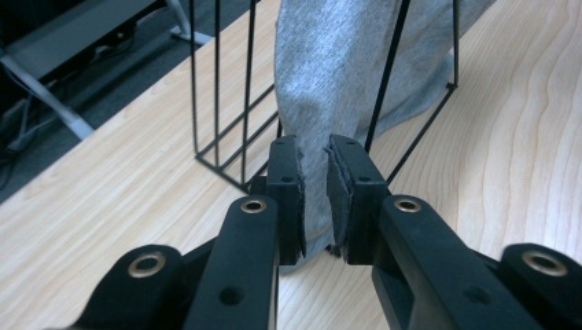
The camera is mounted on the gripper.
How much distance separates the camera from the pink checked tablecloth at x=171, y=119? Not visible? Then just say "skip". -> skip
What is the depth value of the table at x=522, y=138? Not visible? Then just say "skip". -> 23.1cm
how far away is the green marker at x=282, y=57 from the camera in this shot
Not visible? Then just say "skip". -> skip
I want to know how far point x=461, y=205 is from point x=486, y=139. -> 6.6cm
